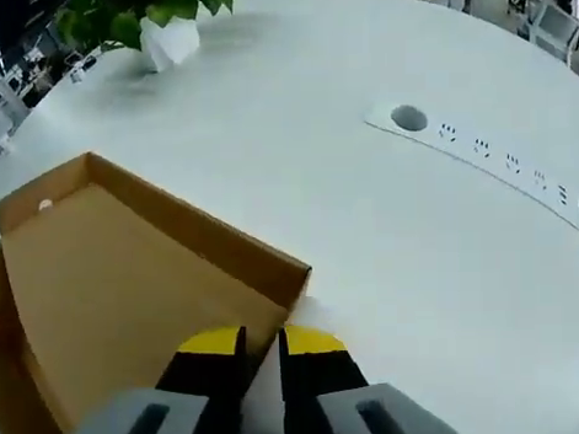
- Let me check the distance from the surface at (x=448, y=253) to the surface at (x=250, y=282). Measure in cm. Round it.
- 15 cm
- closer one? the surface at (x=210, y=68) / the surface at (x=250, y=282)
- The surface at (x=250, y=282)
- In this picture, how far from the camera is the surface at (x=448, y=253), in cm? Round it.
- 17 cm
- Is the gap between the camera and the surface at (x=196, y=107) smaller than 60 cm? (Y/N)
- Y
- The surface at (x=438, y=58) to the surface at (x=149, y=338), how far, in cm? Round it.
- 48 cm
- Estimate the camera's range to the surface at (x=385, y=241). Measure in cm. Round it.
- 19 cm
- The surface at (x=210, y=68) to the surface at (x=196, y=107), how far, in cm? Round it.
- 11 cm
